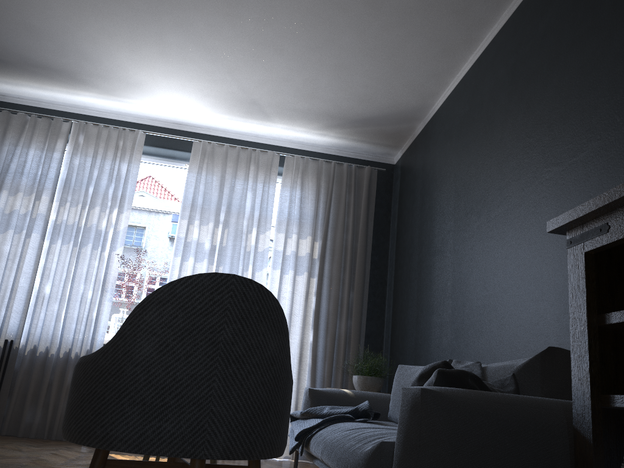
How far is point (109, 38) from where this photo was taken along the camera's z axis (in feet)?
13.5

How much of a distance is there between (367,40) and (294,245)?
2.00 meters

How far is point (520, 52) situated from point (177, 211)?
3.44 metres

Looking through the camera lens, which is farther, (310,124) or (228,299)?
(310,124)

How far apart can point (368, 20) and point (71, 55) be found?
8.06ft

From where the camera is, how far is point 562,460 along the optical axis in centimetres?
162

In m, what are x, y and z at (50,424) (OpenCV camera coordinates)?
(-2.10, 1.46, 4.35)

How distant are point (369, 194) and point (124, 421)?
4232 millimetres

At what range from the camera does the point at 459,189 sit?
12.6 feet

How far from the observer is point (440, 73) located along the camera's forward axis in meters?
4.14

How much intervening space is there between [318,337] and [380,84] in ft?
7.34

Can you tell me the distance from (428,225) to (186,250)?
84.0 inches

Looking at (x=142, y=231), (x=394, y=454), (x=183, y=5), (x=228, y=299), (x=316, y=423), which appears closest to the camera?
(x=228, y=299)

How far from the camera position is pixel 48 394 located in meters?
4.41

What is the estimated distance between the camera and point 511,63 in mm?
3300

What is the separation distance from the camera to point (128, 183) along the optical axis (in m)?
4.94

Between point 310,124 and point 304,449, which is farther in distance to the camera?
point 310,124

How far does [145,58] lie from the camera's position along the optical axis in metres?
4.33

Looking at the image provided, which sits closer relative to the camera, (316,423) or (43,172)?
(316,423)

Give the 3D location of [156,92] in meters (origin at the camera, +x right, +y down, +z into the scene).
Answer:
(-1.39, -1.34, 4.84)

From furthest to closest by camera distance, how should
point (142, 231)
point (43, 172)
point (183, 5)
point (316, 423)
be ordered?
point (142, 231) > point (43, 172) > point (183, 5) > point (316, 423)

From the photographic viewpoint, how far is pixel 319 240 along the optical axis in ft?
16.8

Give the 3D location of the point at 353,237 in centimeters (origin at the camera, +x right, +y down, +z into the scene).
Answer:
(40, -5, 514)
